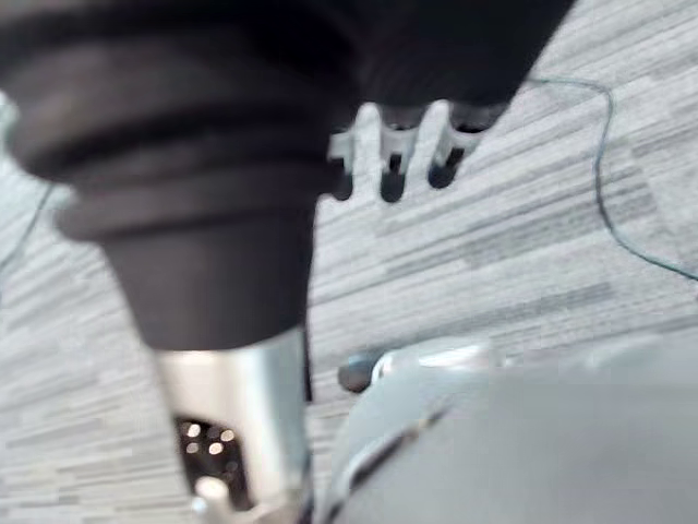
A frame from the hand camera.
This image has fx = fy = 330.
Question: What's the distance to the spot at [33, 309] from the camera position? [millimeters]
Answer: The estimated depth of the spot at [33, 309] from the camera is 1137 millimeters.

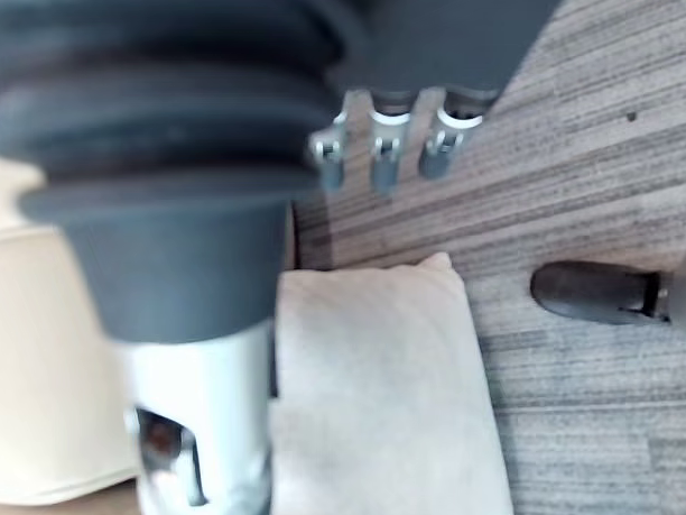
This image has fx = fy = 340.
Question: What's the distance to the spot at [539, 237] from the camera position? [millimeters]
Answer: The estimated depth of the spot at [539, 237] from the camera is 454 millimeters.

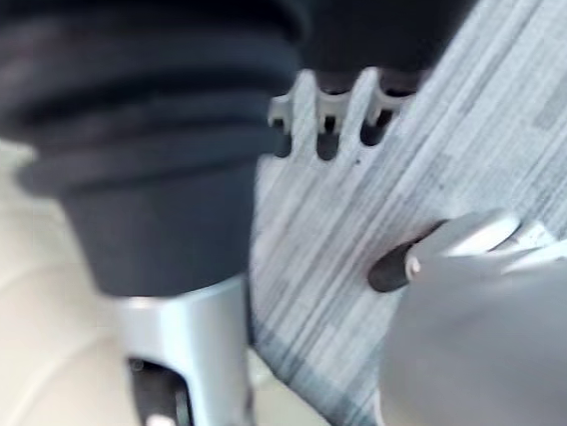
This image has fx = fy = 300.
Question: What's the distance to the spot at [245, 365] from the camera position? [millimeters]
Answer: The estimated depth of the spot at [245, 365] from the camera is 61 millimeters.

